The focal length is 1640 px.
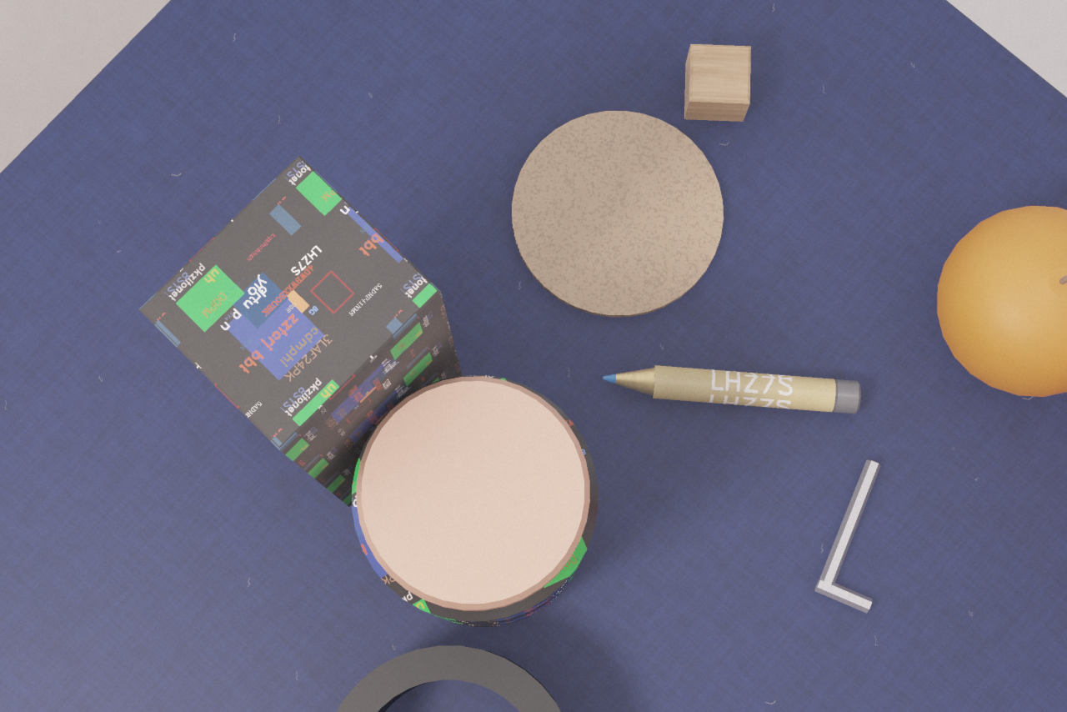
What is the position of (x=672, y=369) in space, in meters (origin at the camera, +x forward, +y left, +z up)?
(0.708, -0.060, -0.006)

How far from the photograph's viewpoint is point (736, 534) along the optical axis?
2.320 feet

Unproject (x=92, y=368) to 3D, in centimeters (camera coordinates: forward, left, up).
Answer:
(72.0, 19.4, -0.5)

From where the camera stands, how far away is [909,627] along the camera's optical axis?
0.700 m

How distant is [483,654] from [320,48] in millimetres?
287

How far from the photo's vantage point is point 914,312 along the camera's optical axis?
2.378ft

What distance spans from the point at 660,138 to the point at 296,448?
0.274 m

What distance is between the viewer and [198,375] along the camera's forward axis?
72.0 centimetres

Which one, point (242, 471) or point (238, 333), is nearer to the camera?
point (238, 333)

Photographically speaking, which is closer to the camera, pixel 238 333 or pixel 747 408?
pixel 238 333

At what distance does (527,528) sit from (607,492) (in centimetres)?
14.1

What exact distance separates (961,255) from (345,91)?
0.924 feet

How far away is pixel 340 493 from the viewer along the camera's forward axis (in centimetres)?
66.6

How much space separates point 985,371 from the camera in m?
0.676

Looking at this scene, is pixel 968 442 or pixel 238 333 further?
pixel 968 442

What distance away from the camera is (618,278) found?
0.724 m

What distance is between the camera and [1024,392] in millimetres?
678
